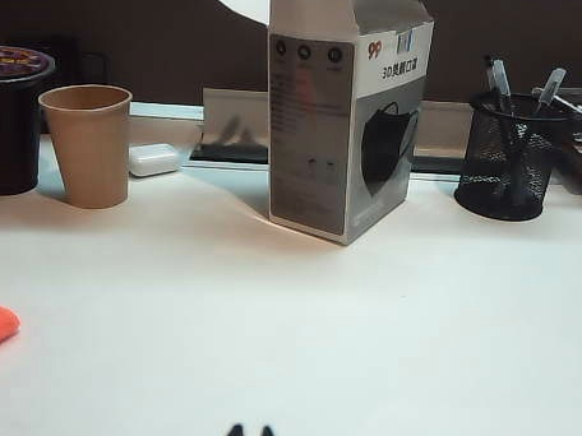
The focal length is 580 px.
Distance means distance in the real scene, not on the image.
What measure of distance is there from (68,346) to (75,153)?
0.192 meters

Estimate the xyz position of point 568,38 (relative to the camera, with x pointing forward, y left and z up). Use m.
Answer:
(0.675, -0.326, 0.211)

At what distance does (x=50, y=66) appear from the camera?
1.661 ft

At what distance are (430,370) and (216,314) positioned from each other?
14.4 centimetres

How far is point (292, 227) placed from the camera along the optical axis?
50.2 centimetres

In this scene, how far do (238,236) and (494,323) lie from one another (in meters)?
0.215

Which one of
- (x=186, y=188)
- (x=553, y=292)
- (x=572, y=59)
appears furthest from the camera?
(x=572, y=59)

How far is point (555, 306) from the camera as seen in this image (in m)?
0.415

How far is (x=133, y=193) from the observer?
556mm

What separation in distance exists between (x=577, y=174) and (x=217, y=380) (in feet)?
1.581

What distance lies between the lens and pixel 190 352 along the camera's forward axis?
35.8cm

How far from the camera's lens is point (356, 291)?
0.423 meters

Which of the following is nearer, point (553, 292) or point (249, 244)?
point (553, 292)

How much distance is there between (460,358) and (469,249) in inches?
5.70

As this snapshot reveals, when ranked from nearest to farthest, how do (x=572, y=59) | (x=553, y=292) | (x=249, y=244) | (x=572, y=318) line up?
1. (x=572, y=318)
2. (x=553, y=292)
3. (x=249, y=244)
4. (x=572, y=59)

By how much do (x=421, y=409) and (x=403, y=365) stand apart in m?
0.036

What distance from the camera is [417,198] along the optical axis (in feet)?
1.872

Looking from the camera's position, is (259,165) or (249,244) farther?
(259,165)

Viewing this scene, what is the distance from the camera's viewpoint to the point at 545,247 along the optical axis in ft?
1.612

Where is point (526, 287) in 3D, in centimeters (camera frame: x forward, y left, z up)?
(43.6, -17.9, -5.3)

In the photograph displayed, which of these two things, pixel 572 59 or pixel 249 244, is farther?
pixel 572 59

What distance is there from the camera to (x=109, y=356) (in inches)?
13.84

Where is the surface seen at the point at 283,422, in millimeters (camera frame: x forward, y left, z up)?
(311, 4, -109)
